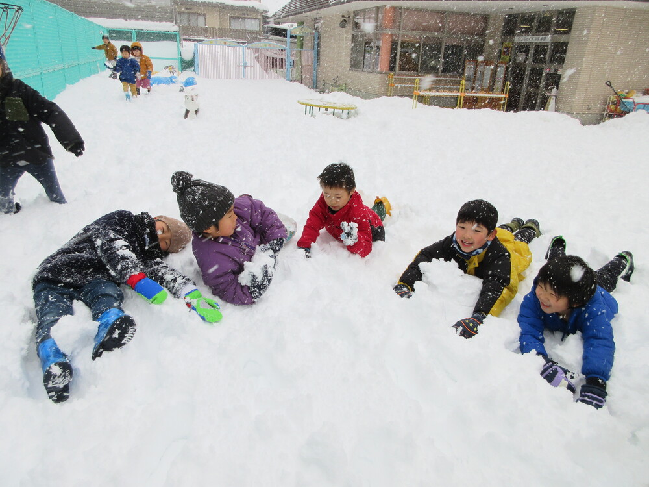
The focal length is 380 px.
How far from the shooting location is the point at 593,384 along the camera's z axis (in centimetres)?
212

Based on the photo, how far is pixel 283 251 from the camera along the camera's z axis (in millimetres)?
3486

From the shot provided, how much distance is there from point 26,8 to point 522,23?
1478 cm

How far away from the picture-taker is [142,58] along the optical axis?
41.5ft

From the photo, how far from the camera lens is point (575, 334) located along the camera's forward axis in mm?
2455

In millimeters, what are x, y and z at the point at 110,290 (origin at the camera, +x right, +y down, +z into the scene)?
(-1437, 315, 2564)

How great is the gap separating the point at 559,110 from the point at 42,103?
44.2ft

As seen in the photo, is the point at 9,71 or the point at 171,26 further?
the point at 171,26

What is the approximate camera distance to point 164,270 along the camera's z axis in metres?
2.79

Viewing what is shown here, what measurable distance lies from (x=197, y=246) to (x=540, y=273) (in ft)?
7.64

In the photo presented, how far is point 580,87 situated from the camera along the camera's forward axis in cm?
1139

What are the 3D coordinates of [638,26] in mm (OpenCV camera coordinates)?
(9131, -6285, 11117)

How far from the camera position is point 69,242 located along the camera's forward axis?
9.21 feet

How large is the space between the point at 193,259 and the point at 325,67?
1759 centimetres

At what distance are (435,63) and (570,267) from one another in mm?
14313

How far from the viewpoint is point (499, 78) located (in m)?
14.1

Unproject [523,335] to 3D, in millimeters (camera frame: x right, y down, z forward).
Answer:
(1269, 586, 2441)

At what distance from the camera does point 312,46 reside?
2008 cm

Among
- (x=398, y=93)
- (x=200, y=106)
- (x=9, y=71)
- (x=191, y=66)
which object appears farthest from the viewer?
(x=191, y=66)

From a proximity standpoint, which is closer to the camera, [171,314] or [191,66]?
[171,314]

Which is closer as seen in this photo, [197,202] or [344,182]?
[197,202]

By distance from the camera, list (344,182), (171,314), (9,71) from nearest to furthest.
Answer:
(171,314) → (344,182) → (9,71)

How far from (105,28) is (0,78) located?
2801cm
